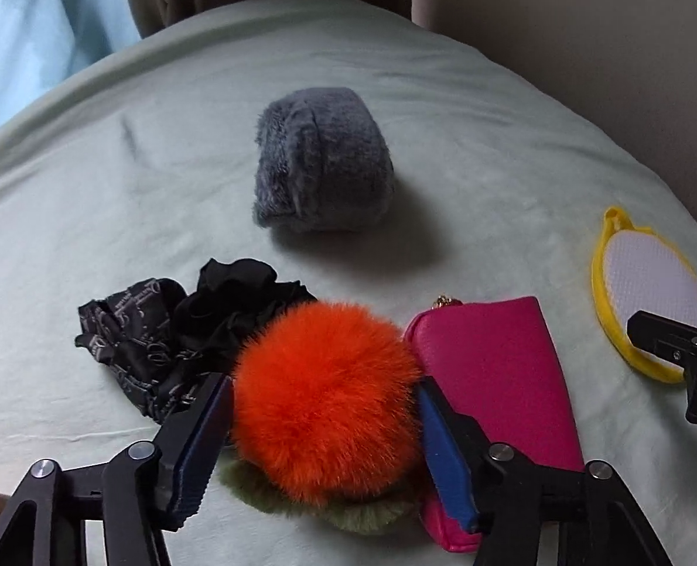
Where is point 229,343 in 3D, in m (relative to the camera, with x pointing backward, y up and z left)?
(-0.144, -0.025, 0.049)

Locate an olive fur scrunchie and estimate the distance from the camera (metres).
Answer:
(358, 514), 0.095 metres

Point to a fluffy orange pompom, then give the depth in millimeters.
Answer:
(326,400), 93 millimeters

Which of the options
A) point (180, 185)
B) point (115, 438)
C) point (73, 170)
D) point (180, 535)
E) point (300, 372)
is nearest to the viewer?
point (300, 372)

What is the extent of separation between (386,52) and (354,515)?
0.412 metres

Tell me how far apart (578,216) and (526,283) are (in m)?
0.080

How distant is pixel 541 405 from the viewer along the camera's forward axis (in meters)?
0.111

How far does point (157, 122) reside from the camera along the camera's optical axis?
28.9cm

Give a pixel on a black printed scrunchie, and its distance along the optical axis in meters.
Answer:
[159, 336], 0.141 meters

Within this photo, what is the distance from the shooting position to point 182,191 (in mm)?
234

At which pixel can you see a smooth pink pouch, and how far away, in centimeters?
[499, 394], 11.5 centimeters

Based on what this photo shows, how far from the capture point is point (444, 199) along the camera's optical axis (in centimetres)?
21.7

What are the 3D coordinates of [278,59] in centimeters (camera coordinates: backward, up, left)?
(-33.9, 24.9, 7.3)

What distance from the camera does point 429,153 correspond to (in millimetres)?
242

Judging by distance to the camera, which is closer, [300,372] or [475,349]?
[300,372]

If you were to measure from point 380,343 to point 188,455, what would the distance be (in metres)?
0.060

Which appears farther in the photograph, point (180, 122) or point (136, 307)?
point (180, 122)

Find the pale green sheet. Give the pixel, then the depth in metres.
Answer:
(89, 225), 0.225 metres

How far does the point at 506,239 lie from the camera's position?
0.199 metres

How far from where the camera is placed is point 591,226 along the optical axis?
8.02 inches

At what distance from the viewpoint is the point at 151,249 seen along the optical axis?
8.15 inches

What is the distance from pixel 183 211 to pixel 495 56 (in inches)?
22.61
